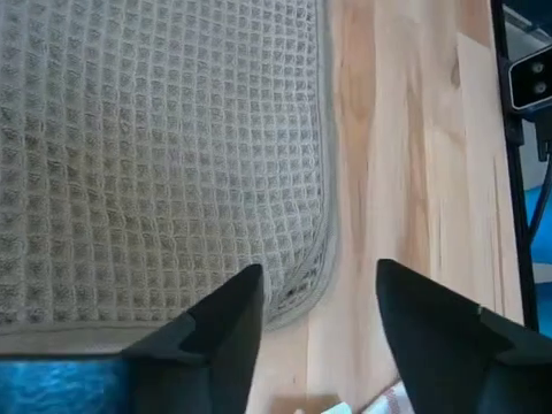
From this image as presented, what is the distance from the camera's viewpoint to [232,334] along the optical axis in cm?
6.6

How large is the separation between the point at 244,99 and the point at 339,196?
0.07 metres

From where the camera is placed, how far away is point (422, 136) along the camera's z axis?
0.821 ft

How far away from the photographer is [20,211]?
0.14 metres

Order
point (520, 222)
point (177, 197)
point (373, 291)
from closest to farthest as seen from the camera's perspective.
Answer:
1. point (177, 197)
2. point (373, 291)
3. point (520, 222)

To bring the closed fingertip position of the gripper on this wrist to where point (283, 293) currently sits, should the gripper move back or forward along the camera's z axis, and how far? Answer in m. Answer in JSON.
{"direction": "forward", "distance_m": 0.072}

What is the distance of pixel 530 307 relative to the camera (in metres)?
0.27

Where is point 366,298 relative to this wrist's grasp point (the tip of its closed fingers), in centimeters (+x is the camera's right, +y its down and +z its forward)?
(3.5, 3.0, 9.4)

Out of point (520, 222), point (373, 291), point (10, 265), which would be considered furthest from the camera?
point (520, 222)

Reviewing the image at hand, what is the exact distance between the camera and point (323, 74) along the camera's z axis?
21.9 centimetres

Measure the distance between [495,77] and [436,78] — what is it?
0.08 m

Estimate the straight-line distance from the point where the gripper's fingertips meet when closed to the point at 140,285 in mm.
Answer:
83

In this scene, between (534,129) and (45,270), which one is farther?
(534,129)

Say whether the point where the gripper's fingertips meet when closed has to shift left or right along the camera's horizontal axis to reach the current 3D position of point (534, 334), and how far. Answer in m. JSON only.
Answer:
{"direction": "right", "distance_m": 0.030}

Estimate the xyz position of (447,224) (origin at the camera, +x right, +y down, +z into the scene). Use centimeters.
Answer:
(11.6, 1.2, 24.5)

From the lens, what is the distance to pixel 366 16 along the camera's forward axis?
0.25 metres

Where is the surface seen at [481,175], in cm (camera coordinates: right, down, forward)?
(15.4, -2.4, 27.3)

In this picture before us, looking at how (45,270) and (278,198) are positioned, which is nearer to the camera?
(45,270)

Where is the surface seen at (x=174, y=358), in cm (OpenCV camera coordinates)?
(-1.1, 1.7, 4.2)

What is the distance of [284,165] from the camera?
19.5cm

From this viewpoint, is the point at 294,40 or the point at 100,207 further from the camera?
the point at 294,40

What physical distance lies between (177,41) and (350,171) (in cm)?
11.3

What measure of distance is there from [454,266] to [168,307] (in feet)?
0.60

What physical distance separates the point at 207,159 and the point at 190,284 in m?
0.06

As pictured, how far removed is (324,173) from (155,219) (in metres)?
0.09

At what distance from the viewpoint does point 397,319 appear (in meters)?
0.09

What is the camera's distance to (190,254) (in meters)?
0.17
